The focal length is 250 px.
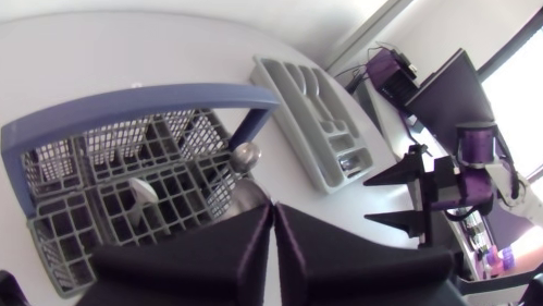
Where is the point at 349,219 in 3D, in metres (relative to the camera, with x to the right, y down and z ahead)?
(0.175, 0.149, 0.519)

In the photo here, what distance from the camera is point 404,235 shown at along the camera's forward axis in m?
0.628

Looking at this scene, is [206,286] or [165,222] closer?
[206,286]

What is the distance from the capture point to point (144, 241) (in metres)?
0.164

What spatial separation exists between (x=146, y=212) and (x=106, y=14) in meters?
0.518

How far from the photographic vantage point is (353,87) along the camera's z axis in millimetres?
1465

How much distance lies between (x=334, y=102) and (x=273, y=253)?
20.06 inches

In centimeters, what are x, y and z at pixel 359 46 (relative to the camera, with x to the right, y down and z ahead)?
(34.3, -41.3, 85.3)

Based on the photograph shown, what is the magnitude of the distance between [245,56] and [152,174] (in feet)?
1.729

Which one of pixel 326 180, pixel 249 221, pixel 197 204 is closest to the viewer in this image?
pixel 249 221

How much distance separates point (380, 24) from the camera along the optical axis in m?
0.773

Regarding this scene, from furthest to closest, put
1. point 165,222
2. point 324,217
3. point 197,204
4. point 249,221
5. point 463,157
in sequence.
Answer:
point 324,217
point 463,157
point 197,204
point 165,222
point 249,221

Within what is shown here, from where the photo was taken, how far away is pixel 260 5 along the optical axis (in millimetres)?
736

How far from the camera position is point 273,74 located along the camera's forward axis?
61.6 centimetres

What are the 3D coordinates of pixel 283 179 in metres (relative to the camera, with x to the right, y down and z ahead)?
(0.023, 0.050, 0.468)

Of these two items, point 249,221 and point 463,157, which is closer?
point 249,221

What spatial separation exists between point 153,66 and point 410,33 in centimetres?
218.5

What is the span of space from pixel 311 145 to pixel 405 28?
181.1 centimetres

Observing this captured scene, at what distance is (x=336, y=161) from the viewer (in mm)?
536

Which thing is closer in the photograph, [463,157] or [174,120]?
[174,120]

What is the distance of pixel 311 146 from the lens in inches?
22.45

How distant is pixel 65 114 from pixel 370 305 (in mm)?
135

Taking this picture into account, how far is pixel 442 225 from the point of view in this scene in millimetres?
1832
